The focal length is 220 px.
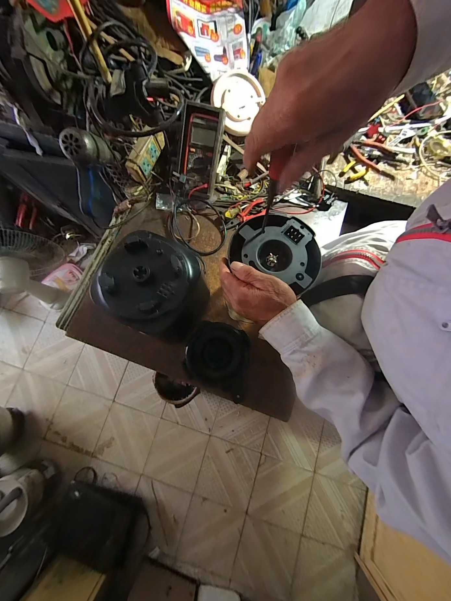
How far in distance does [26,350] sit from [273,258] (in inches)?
62.26

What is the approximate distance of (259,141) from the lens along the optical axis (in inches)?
7.55

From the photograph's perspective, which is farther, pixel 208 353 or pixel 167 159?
pixel 167 159

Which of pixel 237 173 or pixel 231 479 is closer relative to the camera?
pixel 237 173

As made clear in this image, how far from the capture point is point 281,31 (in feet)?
2.039

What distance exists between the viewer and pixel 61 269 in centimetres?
128.6

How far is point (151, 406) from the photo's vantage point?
119.2 cm

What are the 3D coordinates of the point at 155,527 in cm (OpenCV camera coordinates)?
(-30.9, 100.5, 95.7)

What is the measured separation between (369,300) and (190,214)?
513mm

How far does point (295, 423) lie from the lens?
1233 millimetres

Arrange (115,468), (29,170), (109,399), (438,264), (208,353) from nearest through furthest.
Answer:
1. (438,264)
2. (208,353)
3. (29,170)
4. (115,468)
5. (109,399)

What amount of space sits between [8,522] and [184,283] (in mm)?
1296

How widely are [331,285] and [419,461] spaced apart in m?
0.239

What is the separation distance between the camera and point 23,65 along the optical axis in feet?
1.595

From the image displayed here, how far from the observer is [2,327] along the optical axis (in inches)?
51.23

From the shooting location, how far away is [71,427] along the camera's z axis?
1.129 metres

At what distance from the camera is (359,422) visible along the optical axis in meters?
0.261

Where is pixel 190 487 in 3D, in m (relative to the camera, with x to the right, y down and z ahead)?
(-0.169, 0.904, 1.049)

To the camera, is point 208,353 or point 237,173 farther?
point 237,173

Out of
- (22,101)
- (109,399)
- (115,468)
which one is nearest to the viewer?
(22,101)

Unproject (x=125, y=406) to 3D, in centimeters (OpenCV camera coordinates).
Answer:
(-54.6, 58.1, 118.2)

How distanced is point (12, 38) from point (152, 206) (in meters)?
0.407

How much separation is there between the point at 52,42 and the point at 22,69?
9.4 cm
